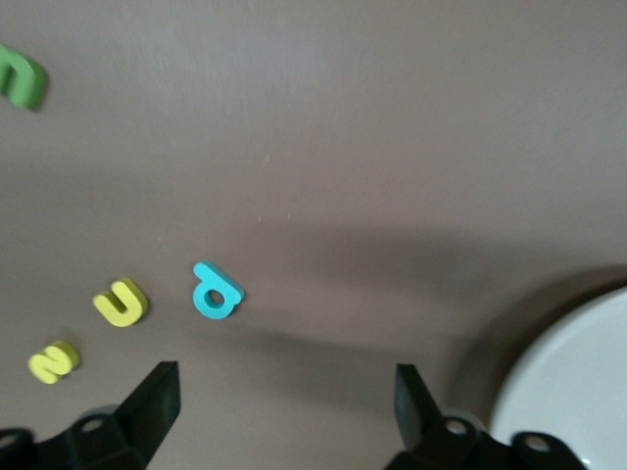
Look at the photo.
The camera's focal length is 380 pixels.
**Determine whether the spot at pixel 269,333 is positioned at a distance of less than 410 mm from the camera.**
yes

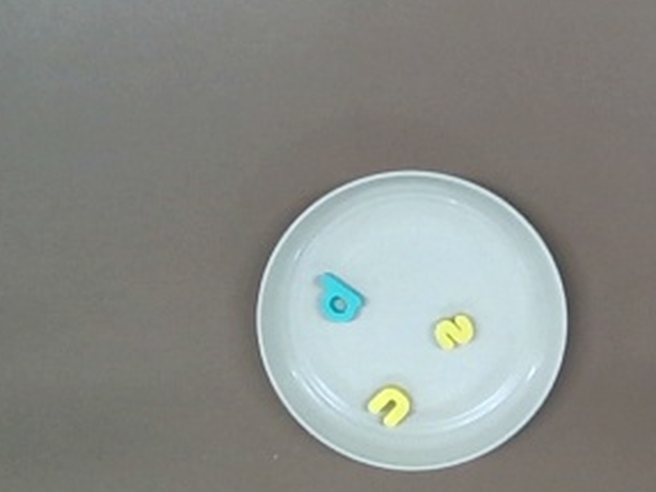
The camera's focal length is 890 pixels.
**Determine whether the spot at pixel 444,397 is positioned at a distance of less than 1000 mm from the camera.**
yes

